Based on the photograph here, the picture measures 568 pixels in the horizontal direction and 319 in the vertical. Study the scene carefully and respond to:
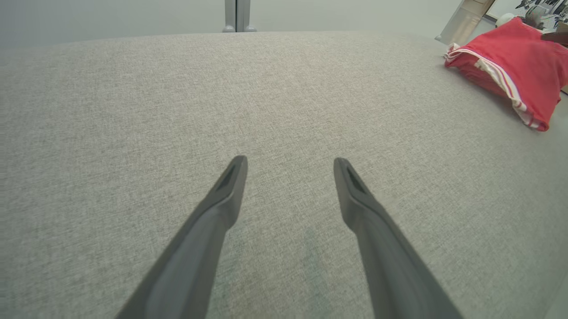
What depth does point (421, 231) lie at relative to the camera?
162mm

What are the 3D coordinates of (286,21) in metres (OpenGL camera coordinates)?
(0.010, 0.435, -0.707)

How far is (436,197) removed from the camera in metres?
0.18

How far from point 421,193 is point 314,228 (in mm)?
105

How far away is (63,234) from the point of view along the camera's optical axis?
0.11 meters

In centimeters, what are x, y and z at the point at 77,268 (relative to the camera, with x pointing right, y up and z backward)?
(-10.8, -6.1, -10.7)

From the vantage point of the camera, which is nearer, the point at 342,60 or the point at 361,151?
the point at 361,151

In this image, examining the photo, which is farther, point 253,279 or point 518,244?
point 518,244

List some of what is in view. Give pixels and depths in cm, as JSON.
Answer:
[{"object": "garment", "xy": [510, 67], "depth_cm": 33.1}]

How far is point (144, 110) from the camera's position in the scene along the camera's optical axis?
0.18 metres

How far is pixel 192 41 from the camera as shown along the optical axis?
0.29 m

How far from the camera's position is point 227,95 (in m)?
0.21

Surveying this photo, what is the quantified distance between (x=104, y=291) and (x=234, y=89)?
18.4cm

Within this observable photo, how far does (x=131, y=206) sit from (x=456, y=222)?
24.4cm

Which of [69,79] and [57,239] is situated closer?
[57,239]

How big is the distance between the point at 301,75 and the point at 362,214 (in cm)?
21.7

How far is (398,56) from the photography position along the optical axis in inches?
14.43

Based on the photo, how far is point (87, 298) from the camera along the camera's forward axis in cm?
10.0
